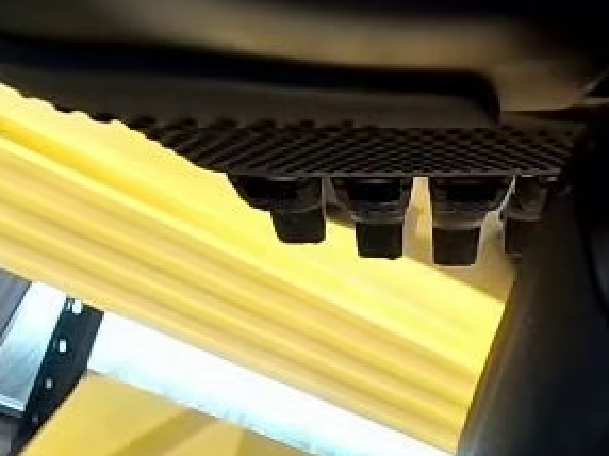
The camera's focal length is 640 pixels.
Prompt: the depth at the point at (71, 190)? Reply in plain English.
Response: About 0.263 m from the camera.

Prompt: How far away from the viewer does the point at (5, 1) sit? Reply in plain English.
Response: Somewhere near 0.064 m.

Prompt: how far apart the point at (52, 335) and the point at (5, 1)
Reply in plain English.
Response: Straight line: 0.856 m.

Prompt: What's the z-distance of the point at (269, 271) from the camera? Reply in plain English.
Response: Maybe 0.250 m.

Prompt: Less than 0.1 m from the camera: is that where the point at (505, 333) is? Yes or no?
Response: yes

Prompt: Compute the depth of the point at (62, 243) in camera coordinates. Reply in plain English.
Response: About 0.270 m from the camera.

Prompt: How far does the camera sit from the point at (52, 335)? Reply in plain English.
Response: Close to 0.859 m.

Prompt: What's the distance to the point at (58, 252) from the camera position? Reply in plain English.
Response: 0.272 m or so.

